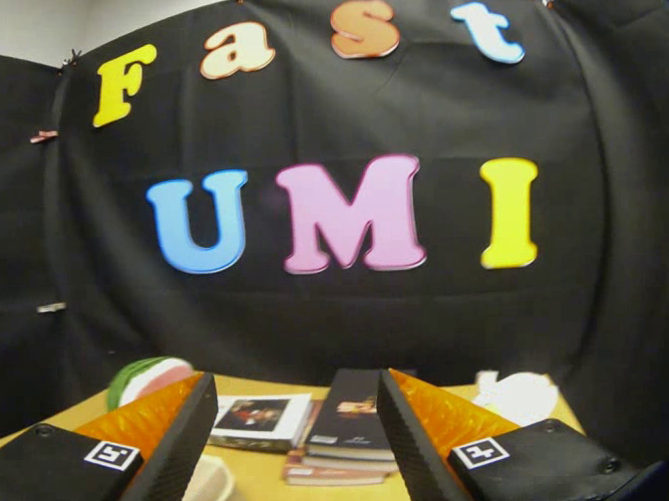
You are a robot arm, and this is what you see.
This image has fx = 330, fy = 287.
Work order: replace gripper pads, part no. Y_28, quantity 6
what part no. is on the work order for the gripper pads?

Y_28

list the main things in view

gripper fingers, books, colourful letters, black cloth, watermelon-look item, white items

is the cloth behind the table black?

yes, it's black

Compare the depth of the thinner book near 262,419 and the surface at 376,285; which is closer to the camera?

thinner book near 262,419

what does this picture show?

A two-fingered gripper faces a table with books and a few other items, in front of a black cloth with colourful letters spelling Fast UMI.

